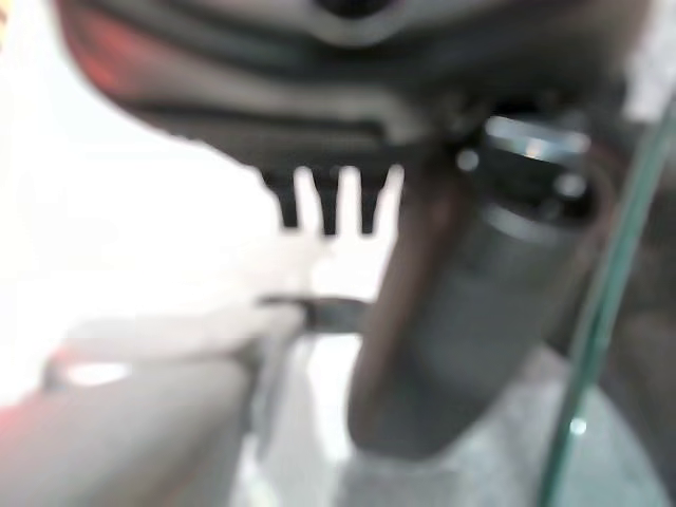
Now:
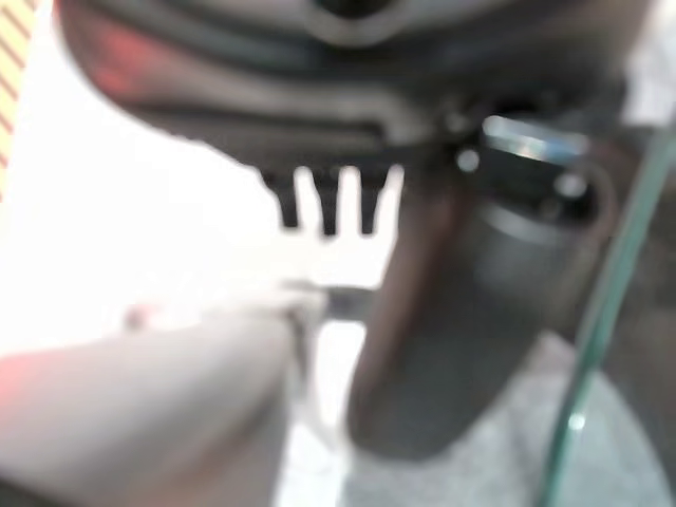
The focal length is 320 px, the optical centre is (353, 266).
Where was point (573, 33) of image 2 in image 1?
on the gripper
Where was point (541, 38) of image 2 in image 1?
on the gripper
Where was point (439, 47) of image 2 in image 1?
on the gripper
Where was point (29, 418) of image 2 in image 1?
out of view
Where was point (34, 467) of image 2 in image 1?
out of view
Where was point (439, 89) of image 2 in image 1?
on the gripper
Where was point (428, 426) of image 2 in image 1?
on the gripper
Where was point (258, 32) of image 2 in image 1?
on the gripper
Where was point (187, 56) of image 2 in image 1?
on the gripper
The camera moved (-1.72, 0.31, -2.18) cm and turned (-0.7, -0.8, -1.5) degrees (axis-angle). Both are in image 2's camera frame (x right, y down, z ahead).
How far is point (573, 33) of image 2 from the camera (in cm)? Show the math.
In image 1: it moves with the camera, so can't triangulate
Depth: about 3.9 cm
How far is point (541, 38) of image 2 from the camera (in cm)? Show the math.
In image 1: it moves with the camera, so can't triangulate
Depth: about 4.0 cm
